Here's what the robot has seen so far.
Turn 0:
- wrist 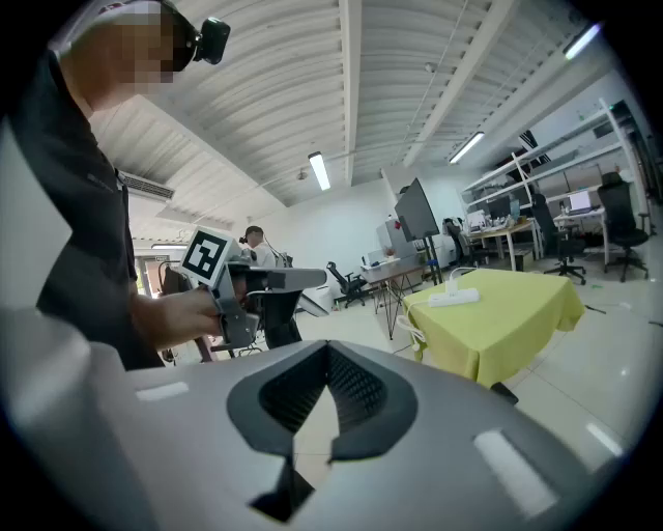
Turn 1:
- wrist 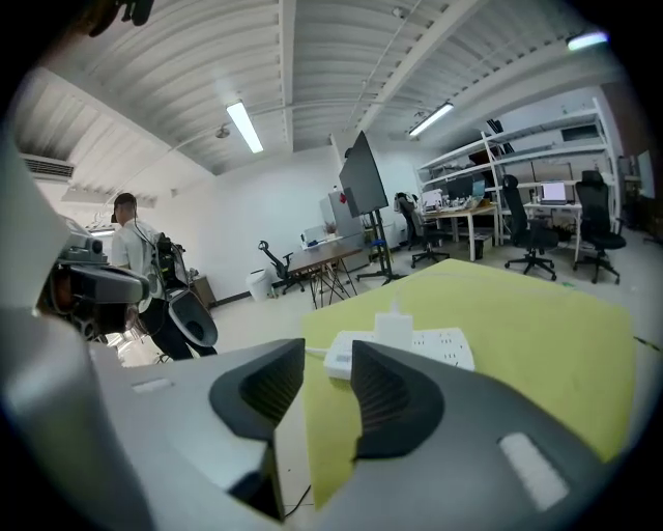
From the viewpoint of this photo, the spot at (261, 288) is 2.7 m away.
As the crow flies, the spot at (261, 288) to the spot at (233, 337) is 1.1 m.
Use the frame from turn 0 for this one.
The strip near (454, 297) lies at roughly 0.6 m from the camera.
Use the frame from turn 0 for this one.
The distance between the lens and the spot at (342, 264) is 3.7 m.
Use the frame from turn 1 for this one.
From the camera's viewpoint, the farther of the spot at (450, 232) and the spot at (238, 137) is the spot at (450, 232).
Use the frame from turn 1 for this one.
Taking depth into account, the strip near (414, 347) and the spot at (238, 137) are 3.3 m apart.
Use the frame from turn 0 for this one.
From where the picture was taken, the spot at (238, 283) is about 0.2 m away.
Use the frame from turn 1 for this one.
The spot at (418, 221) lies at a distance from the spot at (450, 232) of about 1.6 m.
